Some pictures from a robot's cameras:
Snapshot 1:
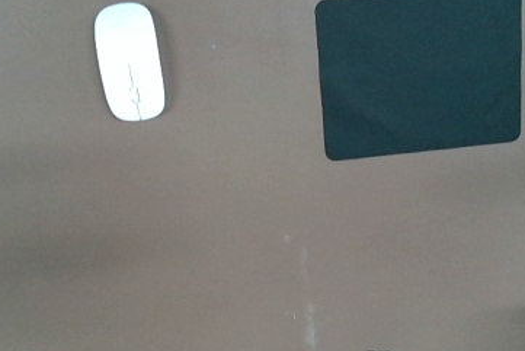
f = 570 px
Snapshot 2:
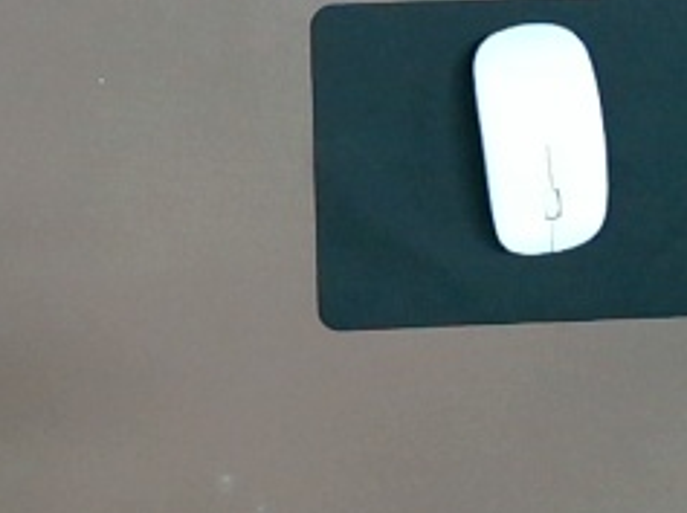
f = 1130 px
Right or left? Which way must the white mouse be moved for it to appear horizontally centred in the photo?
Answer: left
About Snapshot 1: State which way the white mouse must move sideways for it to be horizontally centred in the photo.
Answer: right
